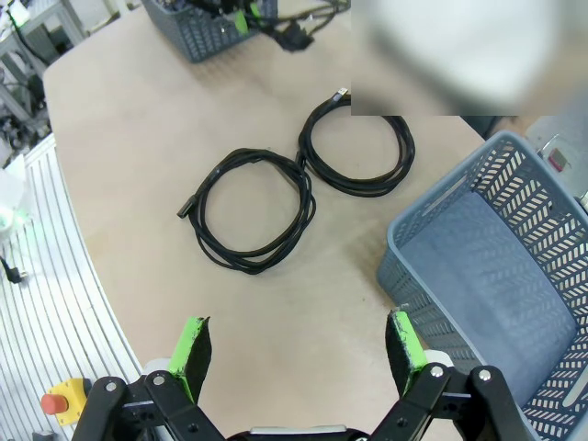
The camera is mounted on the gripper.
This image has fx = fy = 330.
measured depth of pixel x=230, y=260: 40.3 centimeters
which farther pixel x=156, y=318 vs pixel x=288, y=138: Pixel x=288, y=138
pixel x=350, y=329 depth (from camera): 37.3 centimeters
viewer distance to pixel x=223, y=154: 47.2 centimeters
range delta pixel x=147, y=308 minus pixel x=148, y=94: -14.1 centimeters
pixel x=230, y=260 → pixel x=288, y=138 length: 20.0 centimeters
